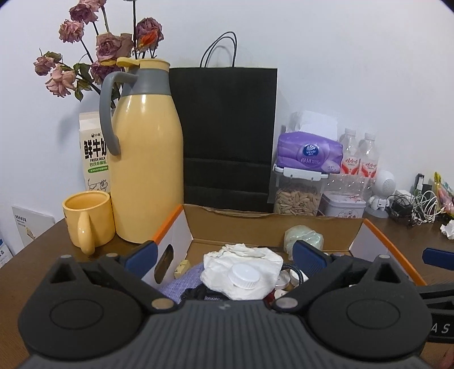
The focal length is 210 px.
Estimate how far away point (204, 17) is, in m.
0.435
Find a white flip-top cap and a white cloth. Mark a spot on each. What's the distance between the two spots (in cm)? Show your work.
White flip-top cap: pixel (243, 276), depth ≈ 19.3 cm
White cloth: pixel (262, 259), depth ≈ 23.6 cm
Offset across the image ≈ 2.6 cm
Depth offset = 23.6 − 19.3 = 4.3 cm
Straight-line distance = √(offset across the image² + depth offset²) = √(2.6² + 4.3²) = 5.0 cm
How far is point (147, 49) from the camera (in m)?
0.331
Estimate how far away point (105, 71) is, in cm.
31.8
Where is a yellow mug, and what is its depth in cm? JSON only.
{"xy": [88, 214], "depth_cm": 29.2}
